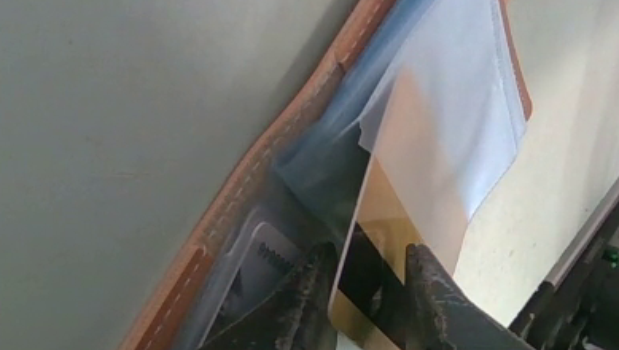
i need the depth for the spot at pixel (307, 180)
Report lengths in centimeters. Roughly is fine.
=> 14 cm
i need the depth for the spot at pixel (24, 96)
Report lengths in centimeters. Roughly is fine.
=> 9 cm
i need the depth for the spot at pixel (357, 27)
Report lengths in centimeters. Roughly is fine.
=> 13 cm
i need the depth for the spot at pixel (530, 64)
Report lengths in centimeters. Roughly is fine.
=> 24 cm
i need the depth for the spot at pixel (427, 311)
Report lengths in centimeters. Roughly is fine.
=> 10 cm
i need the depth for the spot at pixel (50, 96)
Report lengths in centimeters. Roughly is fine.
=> 9 cm
